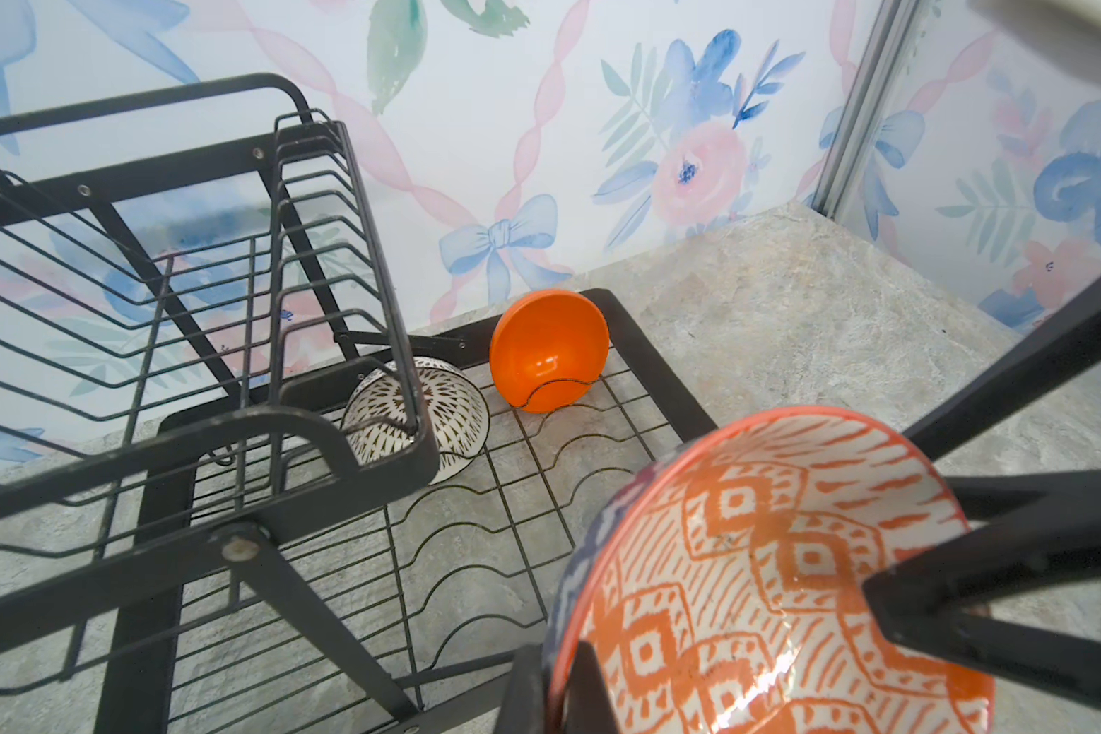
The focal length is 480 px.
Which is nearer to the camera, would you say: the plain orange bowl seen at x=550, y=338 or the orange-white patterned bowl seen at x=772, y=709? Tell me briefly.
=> The orange-white patterned bowl is nearer the lens.
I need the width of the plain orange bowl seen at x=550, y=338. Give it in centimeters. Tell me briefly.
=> It's about 11.1 cm across.
